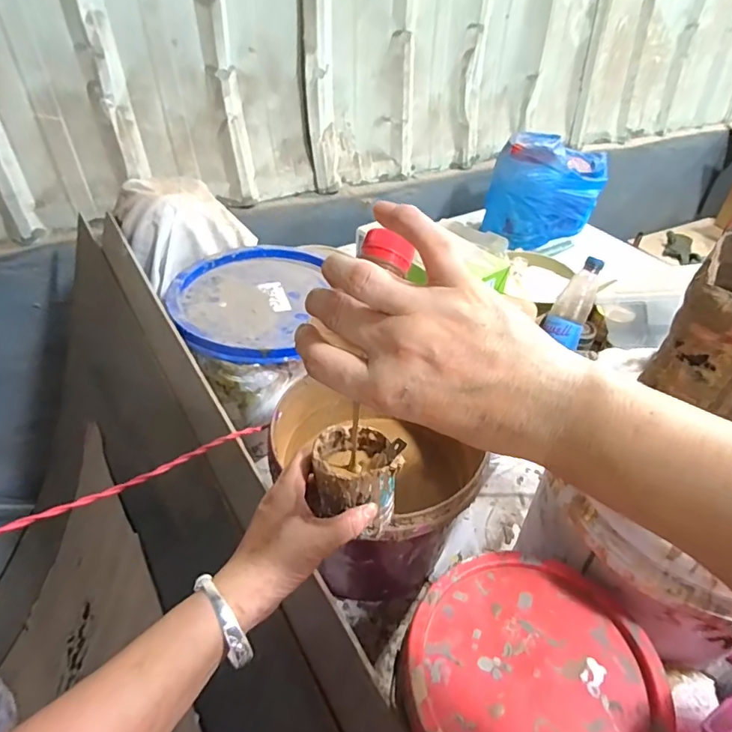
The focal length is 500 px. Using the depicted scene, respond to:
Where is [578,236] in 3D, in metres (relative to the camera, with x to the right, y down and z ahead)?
(0.574, -0.346, 1.346)

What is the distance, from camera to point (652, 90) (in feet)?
5.586

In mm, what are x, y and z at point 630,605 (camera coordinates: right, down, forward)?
(223, 202, 404)

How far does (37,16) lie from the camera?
2.883 ft

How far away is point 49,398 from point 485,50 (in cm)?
137.5

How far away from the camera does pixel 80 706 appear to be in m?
0.268

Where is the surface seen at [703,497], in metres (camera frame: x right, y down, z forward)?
(0.124, 0.048, 0.176)

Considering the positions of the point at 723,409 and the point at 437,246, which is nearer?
the point at 437,246

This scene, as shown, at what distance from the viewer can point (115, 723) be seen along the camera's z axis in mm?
266

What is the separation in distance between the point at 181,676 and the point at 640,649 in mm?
326

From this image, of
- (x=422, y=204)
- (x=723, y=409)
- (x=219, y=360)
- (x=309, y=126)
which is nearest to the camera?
(x=723, y=409)

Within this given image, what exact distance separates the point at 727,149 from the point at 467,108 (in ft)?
4.608

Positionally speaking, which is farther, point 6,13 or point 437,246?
point 6,13

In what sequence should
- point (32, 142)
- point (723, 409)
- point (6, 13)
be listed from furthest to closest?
point (32, 142), point (6, 13), point (723, 409)

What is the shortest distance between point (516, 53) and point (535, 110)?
0.176 meters

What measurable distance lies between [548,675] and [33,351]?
121.1 centimetres

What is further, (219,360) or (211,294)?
(211,294)

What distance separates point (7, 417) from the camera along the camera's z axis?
4.023ft

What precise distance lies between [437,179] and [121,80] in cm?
79.0

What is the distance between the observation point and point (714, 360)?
0.293 m

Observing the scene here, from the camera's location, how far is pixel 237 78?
108.1 centimetres

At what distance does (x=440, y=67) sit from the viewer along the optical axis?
4.209ft

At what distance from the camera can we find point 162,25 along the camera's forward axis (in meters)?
0.977
